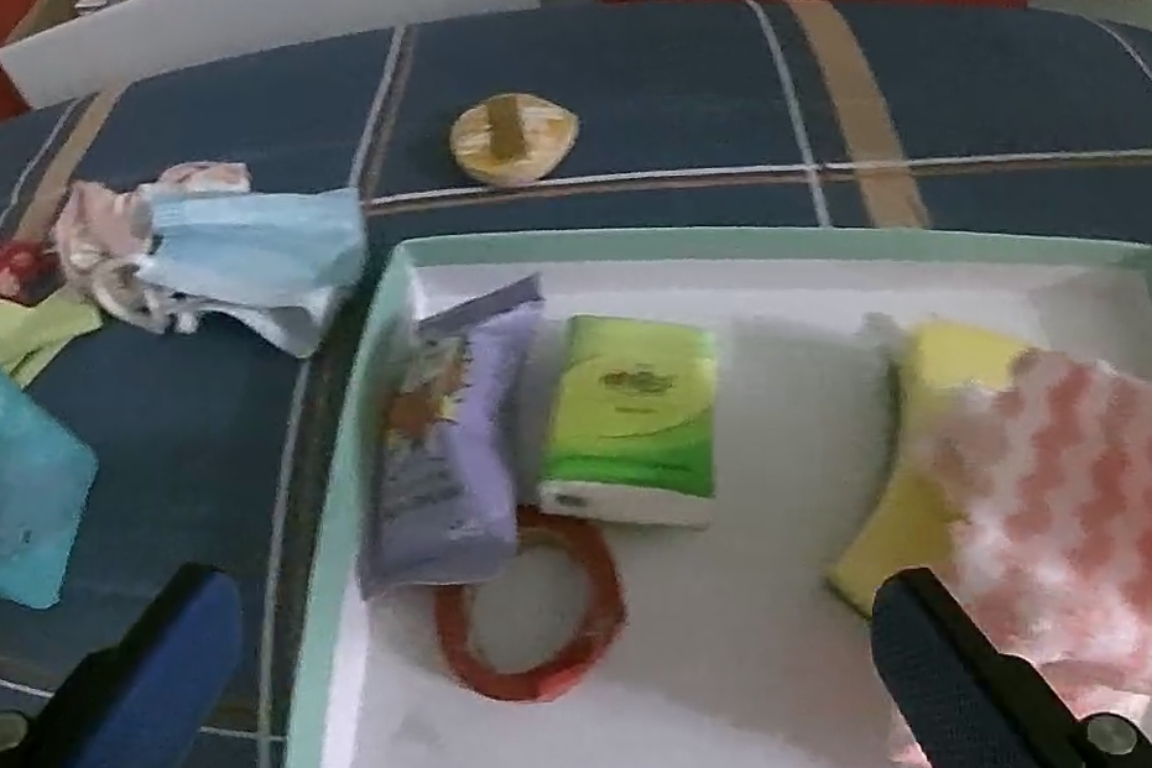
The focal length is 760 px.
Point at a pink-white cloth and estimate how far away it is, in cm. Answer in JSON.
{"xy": [1108, 515], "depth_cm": 13.5}
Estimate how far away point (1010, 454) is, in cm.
15.7
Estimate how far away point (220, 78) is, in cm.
41.0
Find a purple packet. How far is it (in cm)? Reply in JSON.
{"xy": [448, 452], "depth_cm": 20.8}
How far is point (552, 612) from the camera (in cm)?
21.7
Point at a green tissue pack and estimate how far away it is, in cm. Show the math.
Pixel: (635, 422)
Opposite edges: (550, 416), (713, 427)
Span in the image = √((713 - 550)² + (427 - 416)²) = 163 px
Real span ≈ 4.6 cm
Depth = focal length × real span / span in the image = 760 × 4.6 / 163 = 21.4 cm
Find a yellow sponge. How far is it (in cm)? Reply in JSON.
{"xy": [907, 392], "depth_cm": 21.7}
